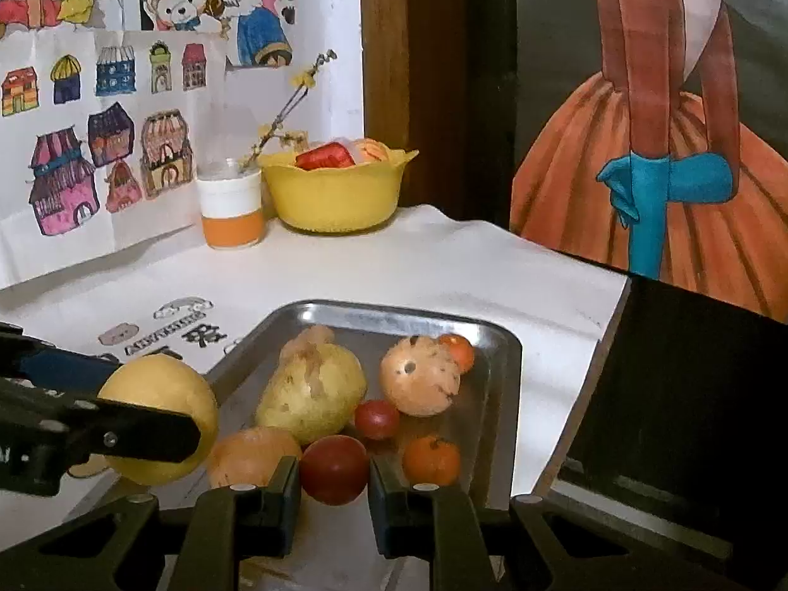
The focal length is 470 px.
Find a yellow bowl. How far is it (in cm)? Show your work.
Pixel: (330, 200)
Endpoints: (270, 193), (399, 190)
Span in the image = √((399 − 270)² + (193 − 190)²) = 129 px
Physical span ≈ 16.7 cm
Distance = focal length × physical span / span in the image = 470 × 16.7 / 129 = 60.8 cm
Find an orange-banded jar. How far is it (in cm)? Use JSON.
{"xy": [228, 194], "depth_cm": 53.8}
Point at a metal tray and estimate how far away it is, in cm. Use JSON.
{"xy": [333, 559], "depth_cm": 20.6}
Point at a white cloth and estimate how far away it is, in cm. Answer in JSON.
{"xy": [428, 262], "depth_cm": 52.7}
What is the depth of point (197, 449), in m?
0.174
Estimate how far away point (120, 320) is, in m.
0.428
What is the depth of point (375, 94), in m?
0.653
